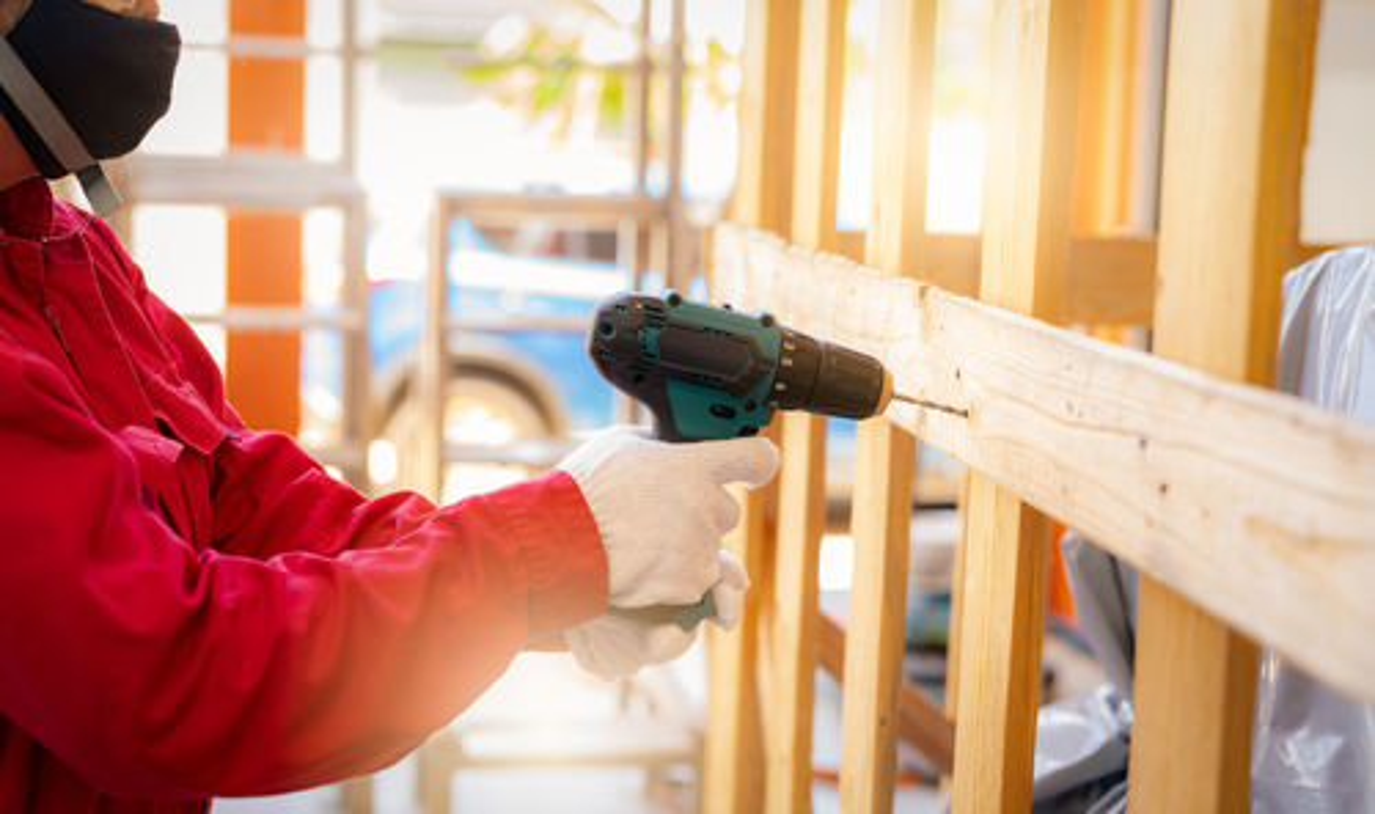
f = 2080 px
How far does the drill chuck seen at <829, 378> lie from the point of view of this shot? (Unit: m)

Roughly 1.199 m from the viewpoint.

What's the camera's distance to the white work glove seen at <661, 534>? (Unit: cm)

I'd say 116.8 cm.

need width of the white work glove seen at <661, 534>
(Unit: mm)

Something like 121 mm.

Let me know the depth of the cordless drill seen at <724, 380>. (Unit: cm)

Somewhere near 120.4 cm.

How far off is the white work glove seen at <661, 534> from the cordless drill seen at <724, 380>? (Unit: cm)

My estimate is 10.1 cm.

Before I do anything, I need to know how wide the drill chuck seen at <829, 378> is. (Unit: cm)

It measures about 3.9 cm.

